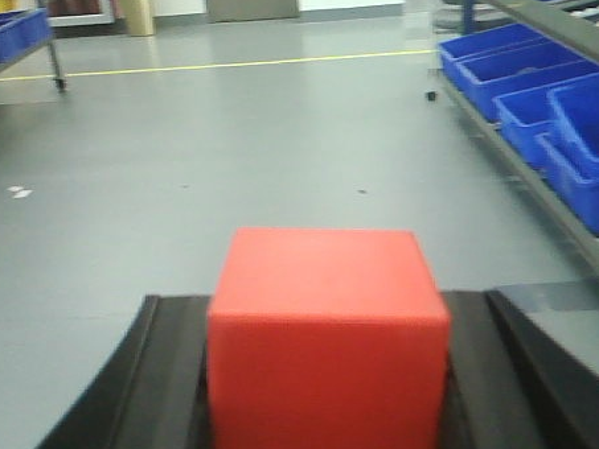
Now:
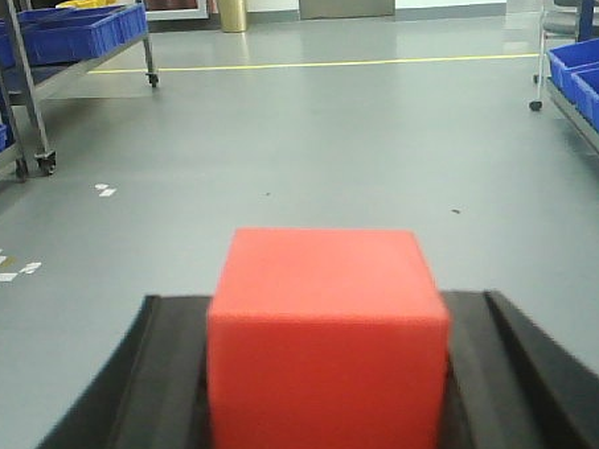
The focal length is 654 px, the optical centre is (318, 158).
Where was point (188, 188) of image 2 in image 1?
[105, 186]
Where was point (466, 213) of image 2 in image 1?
[372, 193]
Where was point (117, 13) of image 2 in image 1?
[18, 19]
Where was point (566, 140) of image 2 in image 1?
[458, 125]
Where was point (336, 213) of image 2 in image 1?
[252, 199]
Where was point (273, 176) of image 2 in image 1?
[189, 170]
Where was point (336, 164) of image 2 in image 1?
[249, 156]
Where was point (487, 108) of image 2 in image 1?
[387, 100]
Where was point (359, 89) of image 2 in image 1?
[268, 86]
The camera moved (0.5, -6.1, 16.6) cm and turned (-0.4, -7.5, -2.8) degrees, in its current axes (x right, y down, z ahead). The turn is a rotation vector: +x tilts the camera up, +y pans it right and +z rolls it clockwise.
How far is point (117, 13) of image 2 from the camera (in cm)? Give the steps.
Same point in image 1: (18, 19)
Lens distortion: small
Corrected for the turn = (18, 19) rotated by (0.4, 7.5, 2.8) degrees = (123, 9)
Disparity in x = 123 − 117 = 6 px, too small to triangulate
Depth by eye ≈ 359.8 cm
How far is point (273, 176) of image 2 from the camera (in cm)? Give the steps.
Same point in image 1: (189, 170)
Lens distortion: small
Corrected for the turn = (189, 170) rotated by (0.4, 7.5, 2.8) degrees = (276, 161)
Disparity in y = 161 − 176 = -15 px
Pixels from centre = 161 − 158 = 3 px
Depth = (focal length × move down − pixels from centre × move ahead) / disparity = (654 × (-6.1) − 3 × 16.6) / (-15) = (-3989.4 − 49.8) / (-15) = -4039.2 / (-15) = 269.3 cm
